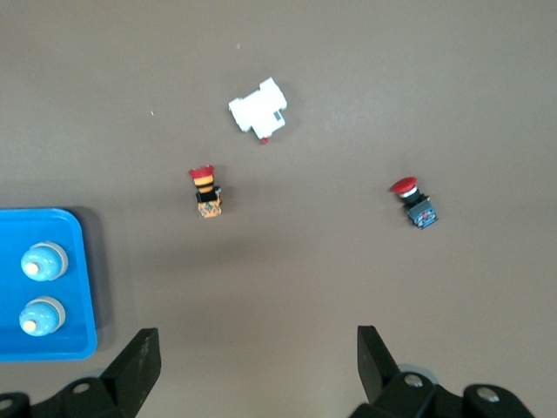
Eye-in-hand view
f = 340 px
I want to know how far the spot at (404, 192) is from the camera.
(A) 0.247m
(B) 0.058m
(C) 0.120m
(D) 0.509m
(D)
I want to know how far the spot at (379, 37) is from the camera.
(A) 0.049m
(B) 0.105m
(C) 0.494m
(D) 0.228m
(C)
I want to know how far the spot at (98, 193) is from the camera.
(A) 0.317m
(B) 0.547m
(B)
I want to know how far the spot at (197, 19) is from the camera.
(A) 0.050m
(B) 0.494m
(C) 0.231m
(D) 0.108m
(B)
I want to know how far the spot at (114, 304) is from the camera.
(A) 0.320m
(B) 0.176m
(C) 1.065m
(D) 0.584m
(D)
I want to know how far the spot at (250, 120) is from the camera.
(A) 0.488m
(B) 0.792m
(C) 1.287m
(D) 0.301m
(A)
